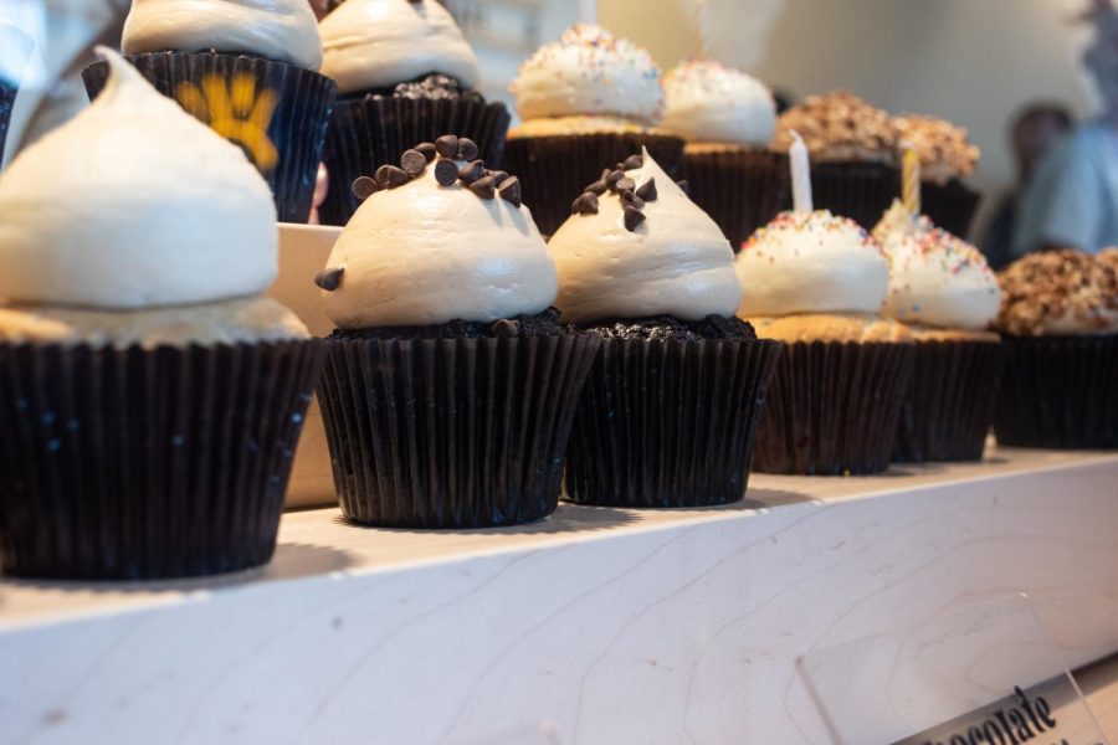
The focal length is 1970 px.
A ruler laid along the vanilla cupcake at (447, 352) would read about 9.6cm.
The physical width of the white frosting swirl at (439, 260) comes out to 5.4cm.
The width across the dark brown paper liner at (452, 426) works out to 6.2cm.
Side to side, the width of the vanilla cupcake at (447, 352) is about 6.7cm.
